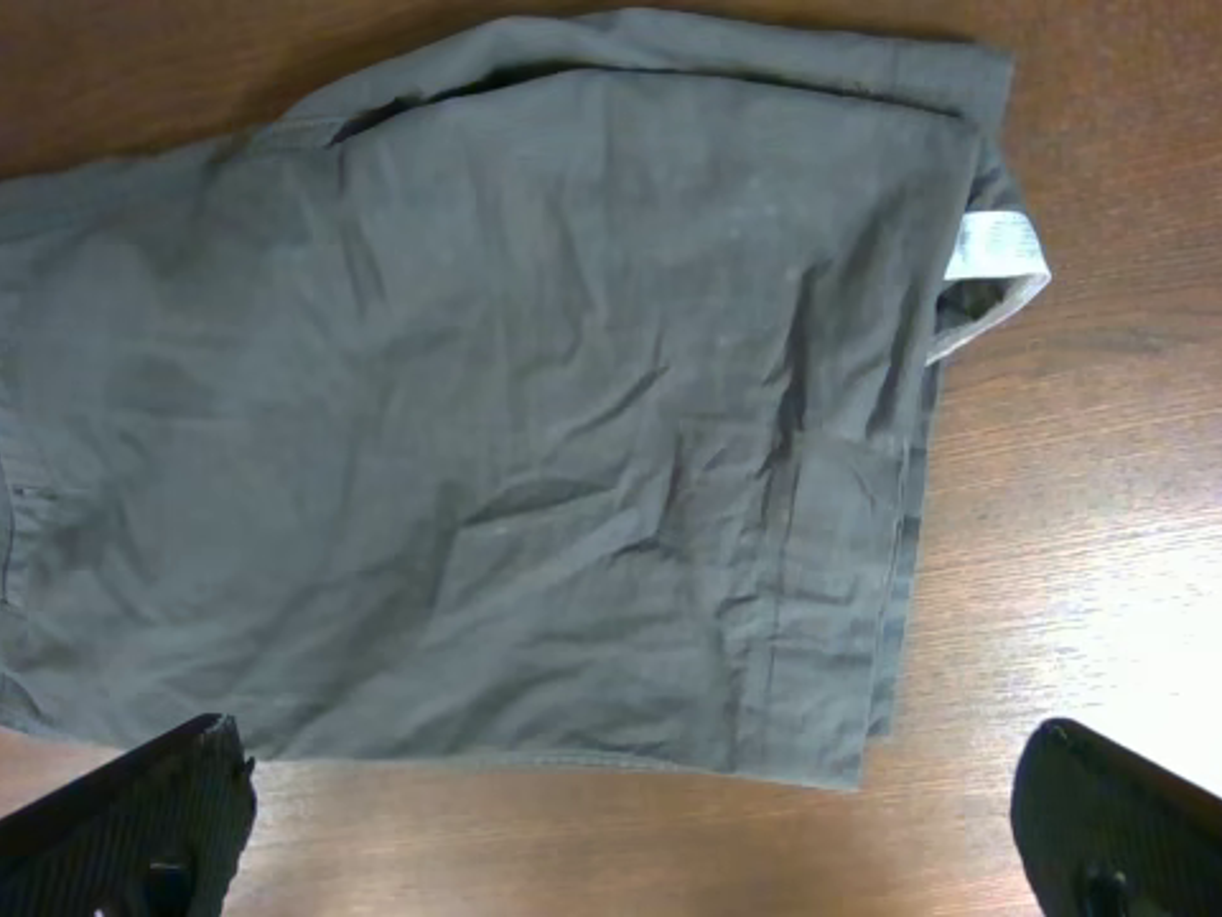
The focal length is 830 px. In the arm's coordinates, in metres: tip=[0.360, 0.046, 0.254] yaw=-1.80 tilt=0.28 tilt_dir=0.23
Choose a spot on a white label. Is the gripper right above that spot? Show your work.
White label: pixel (999, 245)
Spot straight below the gripper: (714, 429)
Offset right in the image: about 0.108 m
Offset up in the image: about 0.075 m
Image right, in the arm's axes = (cos(yaw), sin(yaw)) = (cos(-1.80), sin(-1.80)) = (-0.227, -0.974)
Image up, in the arm's axes = (-sin(yaw), cos(yaw)) = (0.974, -0.227)
Move = offset right * image right + offset up * image up = 0.108 * (-0.227, -0.974) + 0.075 * (0.974, -0.227) = (0.049, -0.122) m
Goal = tip + move = (0.360, 0.046) + (0.049, -0.122) = (0.409, -0.076) m
Length of the move = sqrt(0.049^2 + (-0.122)^2) = 0.131 m
Lined up (within 0.02 m)? 0.131 >= 0.02, so no
